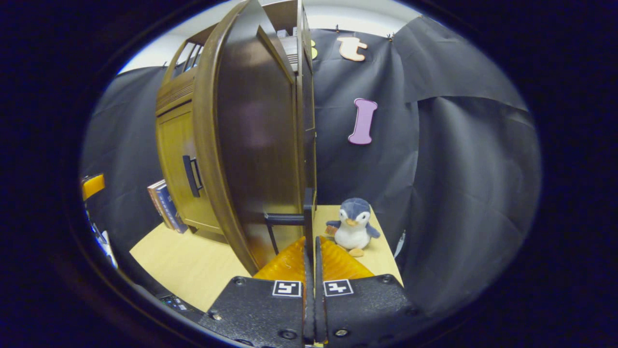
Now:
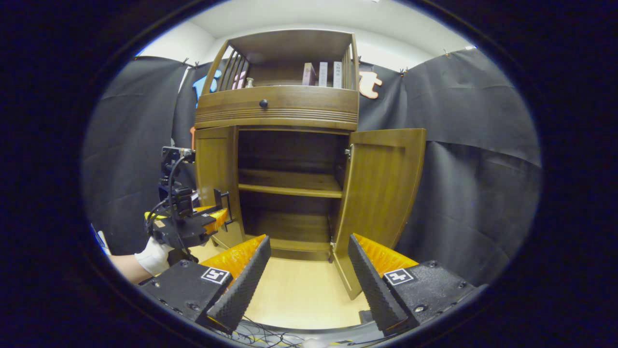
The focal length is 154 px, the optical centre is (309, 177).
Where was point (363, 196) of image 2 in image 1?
hidden
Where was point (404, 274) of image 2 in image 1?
on the gripper
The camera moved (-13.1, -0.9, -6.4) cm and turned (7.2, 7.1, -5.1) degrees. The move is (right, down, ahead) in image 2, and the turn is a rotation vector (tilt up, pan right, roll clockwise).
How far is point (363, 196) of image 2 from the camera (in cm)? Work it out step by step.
Same point in image 1: hidden, so can't triangulate
Depth: about 36.7 cm
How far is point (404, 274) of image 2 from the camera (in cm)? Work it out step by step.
Same point in image 1: it moves with the camera, so can't triangulate
Depth: about 6.0 cm
